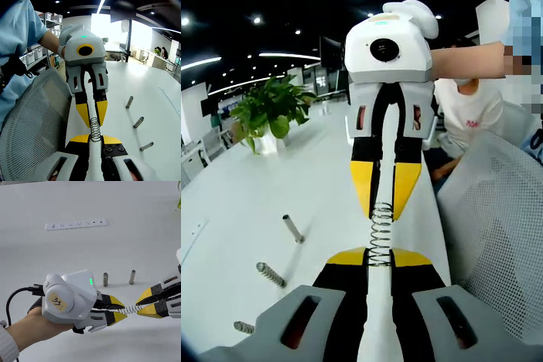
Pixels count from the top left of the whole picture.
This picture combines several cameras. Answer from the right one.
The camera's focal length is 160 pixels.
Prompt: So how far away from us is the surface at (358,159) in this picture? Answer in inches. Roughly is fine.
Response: 5in

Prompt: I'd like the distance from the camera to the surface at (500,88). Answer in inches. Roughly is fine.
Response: 19in

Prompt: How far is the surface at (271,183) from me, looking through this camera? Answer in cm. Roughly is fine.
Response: 41cm

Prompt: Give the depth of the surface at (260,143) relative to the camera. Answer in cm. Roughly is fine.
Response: 58cm

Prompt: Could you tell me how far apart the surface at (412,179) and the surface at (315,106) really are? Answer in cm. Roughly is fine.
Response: 177cm

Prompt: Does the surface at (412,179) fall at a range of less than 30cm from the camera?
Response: yes

